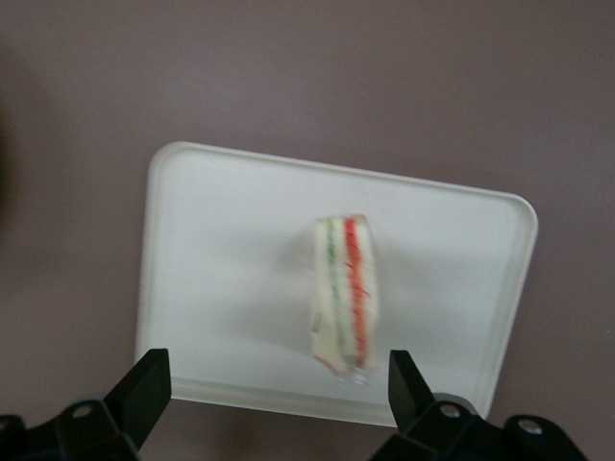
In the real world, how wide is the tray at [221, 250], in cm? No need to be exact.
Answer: My estimate is 27 centimeters.
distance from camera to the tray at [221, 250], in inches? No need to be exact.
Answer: It's roughly 15 inches from the lens.
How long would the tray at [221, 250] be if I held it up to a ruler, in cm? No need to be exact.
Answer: About 39 centimeters.
